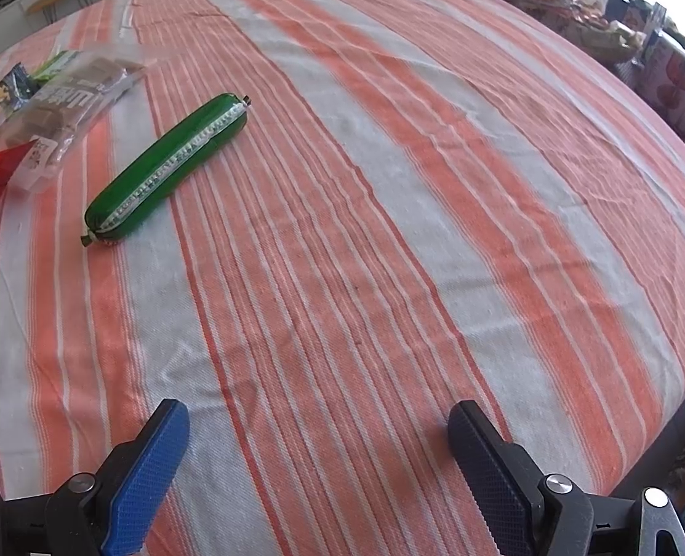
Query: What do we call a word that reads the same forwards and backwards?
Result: A word that reads the same both ways is called a palindrome.
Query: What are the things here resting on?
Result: They are resting on a table covered with a striped cloth.
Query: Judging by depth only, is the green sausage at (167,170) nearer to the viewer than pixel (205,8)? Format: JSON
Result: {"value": true}
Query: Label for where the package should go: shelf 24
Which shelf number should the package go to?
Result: Shelf 24
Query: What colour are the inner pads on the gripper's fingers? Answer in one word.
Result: Blue
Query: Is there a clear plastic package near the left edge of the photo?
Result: Yes, there is one.
